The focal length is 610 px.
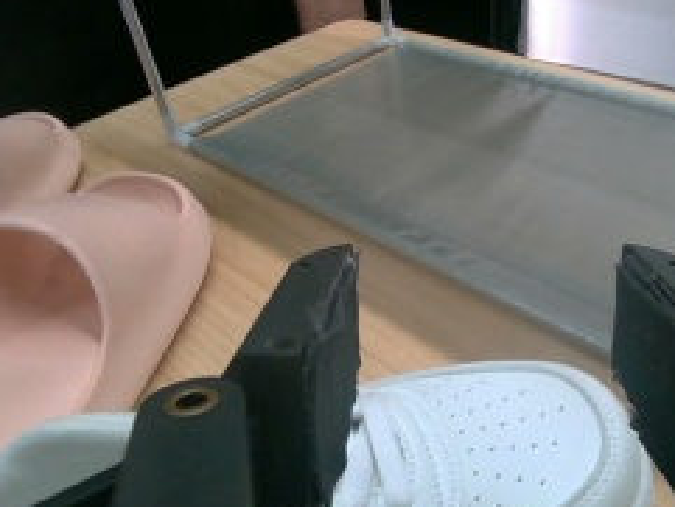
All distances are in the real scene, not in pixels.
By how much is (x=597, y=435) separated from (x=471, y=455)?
43 millimetres

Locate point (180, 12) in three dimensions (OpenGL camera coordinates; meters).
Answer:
(-0.334, 0.527, -1.400)

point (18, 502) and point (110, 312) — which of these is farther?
point (110, 312)

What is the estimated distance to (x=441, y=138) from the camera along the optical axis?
472 millimetres

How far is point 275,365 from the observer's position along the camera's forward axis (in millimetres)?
74

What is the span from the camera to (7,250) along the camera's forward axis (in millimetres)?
346

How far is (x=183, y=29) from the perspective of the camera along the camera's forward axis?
1418 millimetres

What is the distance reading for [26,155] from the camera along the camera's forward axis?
0.46 metres

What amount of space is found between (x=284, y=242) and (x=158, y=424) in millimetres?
339

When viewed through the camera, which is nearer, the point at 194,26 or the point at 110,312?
the point at 110,312

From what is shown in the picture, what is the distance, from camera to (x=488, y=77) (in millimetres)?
546

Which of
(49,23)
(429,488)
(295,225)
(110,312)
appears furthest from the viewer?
(49,23)

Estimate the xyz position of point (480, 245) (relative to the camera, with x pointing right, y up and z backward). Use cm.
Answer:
(8.8, 0.5, -36.3)

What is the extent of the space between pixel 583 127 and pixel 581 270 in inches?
6.65

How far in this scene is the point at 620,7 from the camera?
5.326ft

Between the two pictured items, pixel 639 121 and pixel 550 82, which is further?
pixel 550 82

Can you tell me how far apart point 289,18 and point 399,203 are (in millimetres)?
1302

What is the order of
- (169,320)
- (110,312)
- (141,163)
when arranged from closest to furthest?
(110,312) → (169,320) → (141,163)

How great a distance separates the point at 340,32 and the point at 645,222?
0.46 metres

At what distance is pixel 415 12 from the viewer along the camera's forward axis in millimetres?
1669

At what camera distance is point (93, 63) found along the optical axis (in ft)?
4.34

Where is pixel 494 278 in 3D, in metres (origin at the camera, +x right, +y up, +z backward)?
(0.089, -0.014, -0.336)

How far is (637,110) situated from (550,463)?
1.202ft
